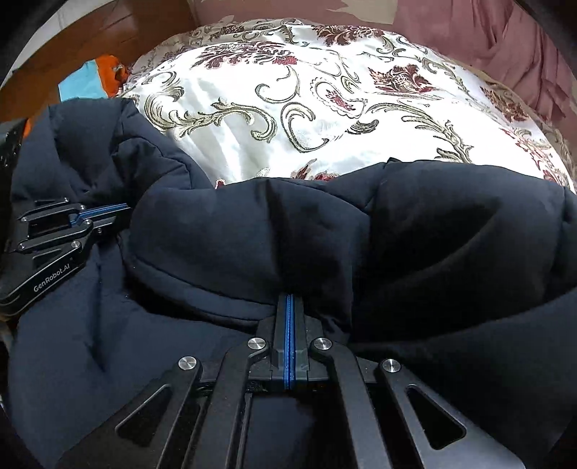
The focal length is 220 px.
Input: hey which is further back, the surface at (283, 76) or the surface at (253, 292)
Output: the surface at (283, 76)
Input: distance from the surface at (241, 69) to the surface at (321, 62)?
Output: 11.1 centimetres
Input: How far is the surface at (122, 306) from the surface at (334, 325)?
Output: 13.1 centimetres
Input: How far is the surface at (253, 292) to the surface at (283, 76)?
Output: 22.9 centimetres
